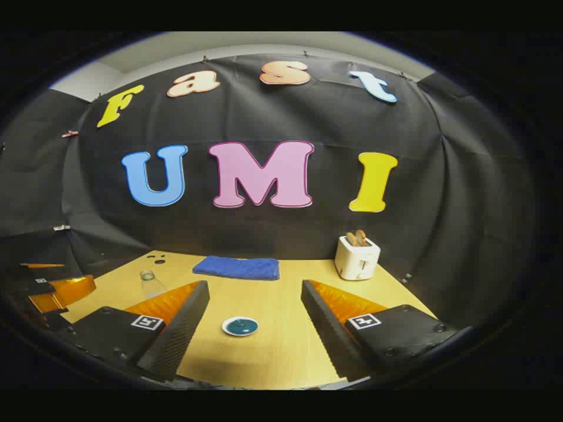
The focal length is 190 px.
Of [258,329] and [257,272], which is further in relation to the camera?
[257,272]

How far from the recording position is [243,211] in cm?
73.0

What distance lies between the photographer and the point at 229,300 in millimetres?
505

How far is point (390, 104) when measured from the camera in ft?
1.979

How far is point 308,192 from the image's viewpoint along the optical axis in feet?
2.355

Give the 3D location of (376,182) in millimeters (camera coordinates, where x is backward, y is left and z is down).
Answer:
(-698, -397, -133)

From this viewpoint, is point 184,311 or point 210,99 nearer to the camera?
point 184,311

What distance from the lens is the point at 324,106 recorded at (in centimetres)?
61.3

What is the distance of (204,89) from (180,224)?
683 millimetres

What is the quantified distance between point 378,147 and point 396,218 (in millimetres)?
362

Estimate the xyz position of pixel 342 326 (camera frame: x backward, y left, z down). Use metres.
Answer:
(-0.076, -0.034, 0.066)

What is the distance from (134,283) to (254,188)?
0.611 metres

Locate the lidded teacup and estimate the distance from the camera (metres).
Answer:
(240,326), 0.370 metres

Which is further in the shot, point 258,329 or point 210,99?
point 210,99

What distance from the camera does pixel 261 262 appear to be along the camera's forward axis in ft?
2.488

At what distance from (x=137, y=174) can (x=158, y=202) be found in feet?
0.604

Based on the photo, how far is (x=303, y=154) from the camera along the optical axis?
67.2cm

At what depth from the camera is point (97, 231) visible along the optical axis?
23.83 inches
